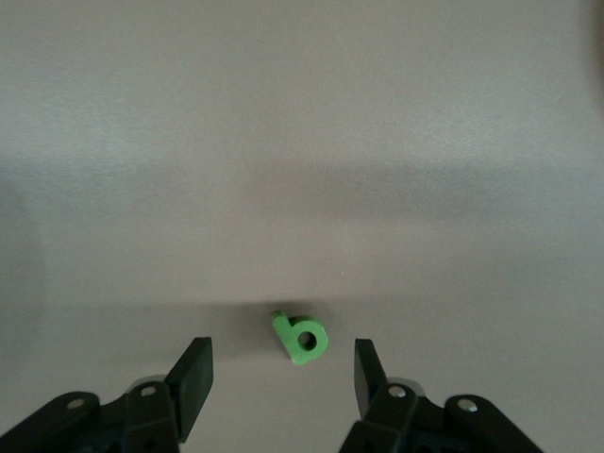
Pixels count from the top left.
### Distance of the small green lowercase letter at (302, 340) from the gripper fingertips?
roughly 4.6 cm

